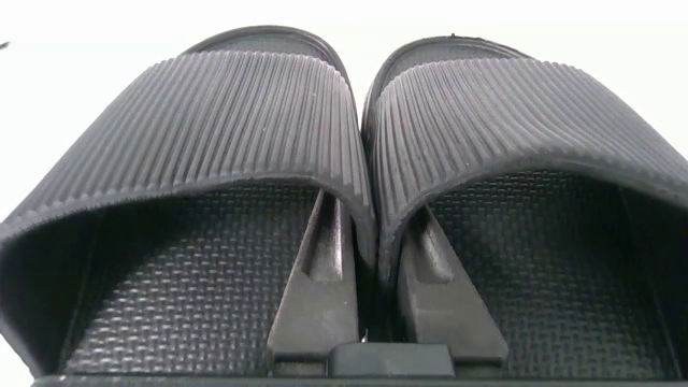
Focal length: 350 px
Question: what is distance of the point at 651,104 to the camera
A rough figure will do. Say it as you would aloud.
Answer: Thirty centimetres

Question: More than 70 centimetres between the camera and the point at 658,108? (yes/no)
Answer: No

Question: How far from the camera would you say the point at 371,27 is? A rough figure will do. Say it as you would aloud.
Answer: Forty-one centimetres

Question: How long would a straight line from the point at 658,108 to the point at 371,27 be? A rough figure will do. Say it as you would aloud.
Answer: Twenty-nine centimetres

